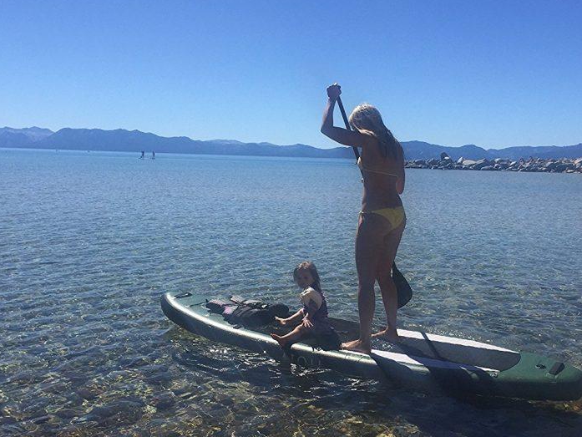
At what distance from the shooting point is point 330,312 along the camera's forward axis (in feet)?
34.6

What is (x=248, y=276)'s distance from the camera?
44.3 ft

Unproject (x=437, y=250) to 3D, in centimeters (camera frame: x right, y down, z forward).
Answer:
(469, 102, 1760)

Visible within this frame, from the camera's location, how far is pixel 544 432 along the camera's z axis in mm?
5926

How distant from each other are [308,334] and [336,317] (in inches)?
101

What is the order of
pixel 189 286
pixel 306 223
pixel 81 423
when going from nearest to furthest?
pixel 81 423
pixel 189 286
pixel 306 223

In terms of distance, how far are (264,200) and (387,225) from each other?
3008cm

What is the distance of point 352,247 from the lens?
17705mm

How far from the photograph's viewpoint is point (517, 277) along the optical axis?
44.5ft

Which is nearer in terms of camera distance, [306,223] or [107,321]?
[107,321]

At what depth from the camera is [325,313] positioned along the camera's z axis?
26.1 feet

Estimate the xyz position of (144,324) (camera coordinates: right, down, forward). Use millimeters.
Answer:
(-2527, 1834, 9693)

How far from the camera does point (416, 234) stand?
21.2m

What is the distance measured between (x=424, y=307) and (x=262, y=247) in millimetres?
7453

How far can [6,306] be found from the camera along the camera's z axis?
1049 cm

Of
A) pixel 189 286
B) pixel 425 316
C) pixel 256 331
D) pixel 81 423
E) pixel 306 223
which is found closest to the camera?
pixel 81 423

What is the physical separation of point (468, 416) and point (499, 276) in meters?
8.02

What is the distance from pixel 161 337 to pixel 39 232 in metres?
11.9

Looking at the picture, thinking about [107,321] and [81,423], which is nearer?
[81,423]

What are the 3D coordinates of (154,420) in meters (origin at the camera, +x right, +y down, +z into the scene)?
(-1.53, 2.27, 6.26)

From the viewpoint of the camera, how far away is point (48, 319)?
9753 millimetres

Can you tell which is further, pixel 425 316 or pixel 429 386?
pixel 425 316

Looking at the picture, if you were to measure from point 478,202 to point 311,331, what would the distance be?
30743mm
